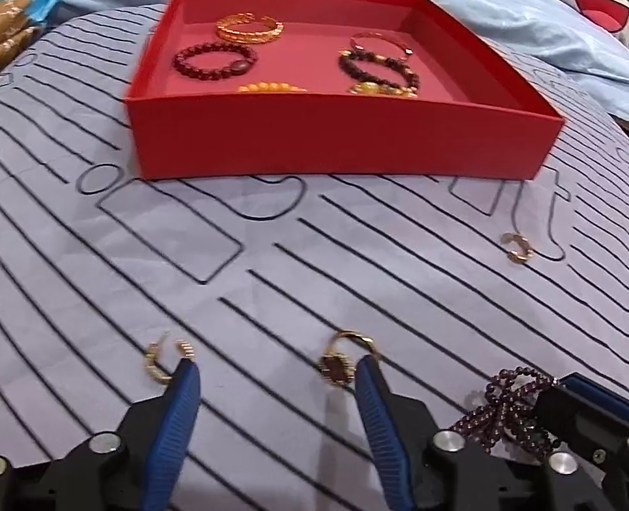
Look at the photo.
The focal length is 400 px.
Taking depth into account, the spot at pixel (346, 243) and the spot at pixel (450, 4) are 0.472 meters apart.
The actual distance between the spot at pixel (312, 273) and the spot at pixel (605, 394) is close to 0.135 meters.
Measured in 3D, the distance from the spot at pixel (331, 300) to the spot at pixel (485, 164) is 0.133 meters.
In camera coordinates, the spot at pixel (260, 394) has a depth of 0.139 meters.
From where the picture was taken, the spot at pixel (450, 4) is about 0.456 meters away.
The photo places the spot at pixel (346, 243) at a depth of 0.185 meters.
